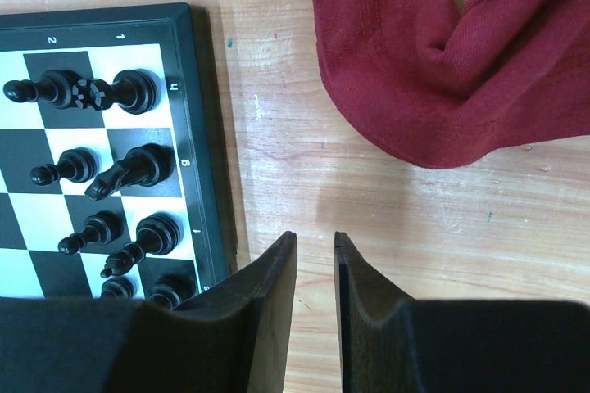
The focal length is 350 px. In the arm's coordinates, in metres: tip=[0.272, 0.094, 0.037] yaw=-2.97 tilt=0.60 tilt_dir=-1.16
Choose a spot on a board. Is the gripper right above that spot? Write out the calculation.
Board: pixel (93, 42)
Where the gripper would land: (323, 222)
Offset right in the picture ≈ -0.090 m
Offset up in the picture ≈ 0.079 m
Picture right, in the arm's axes = (cos(yaw), sin(yaw)) = (cos(-2.97), sin(-2.97)) = (-0.985, -0.171)
Picture up, in the arm's axes = (-sin(yaw), cos(yaw)) = (0.171, -0.985)
Move = offset right · picture right + offset up · picture up = -0.090 · (-0.985, -0.171) + 0.079 · (0.171, -0.985) = (0.102, -0.062) m
Goal = tip + move = (0.272, 0.094) + (0.102, -0.062) = (0.374, 0.032) m
Distance to move = √(0.102² + (-0.062)²) = 0.119 m
Lined up (within 0.02 m)? 0.119 ≥ 0.02, so no
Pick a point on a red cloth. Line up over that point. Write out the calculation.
Red cloth: pixel (453, 83)
Where the gripper would land: (323, 222)
Offset right in the picture ≈ 0.048 m
Offset up in the picture ≈ 0.063 m
Picture right, in the arm's axes = (cos(yaw), sin(yaw)) = (cos(-2.97), sin(-2.97)) = (-0.985, -0.171)
Picture up, in the arm's axes = (-sin(yaw), cos(yaw)) = (0.171, -0.985)
Move = offset right · picture right + offset up · picture up = 0.048 · (-0.985, -0.171) + 0.063 · (0.171, -0.985) = (-0.037, -0.070) m
Goal = tip + move = (0.272, 0.094) + (-0.037, -0.070) = (0.235, 0.024) m
Distance to move = √((-0.037)² + (-0.070)²) = 0.079 m
Lined up already (within 0.02 m)? 0.079 ≥ 0.02, so no
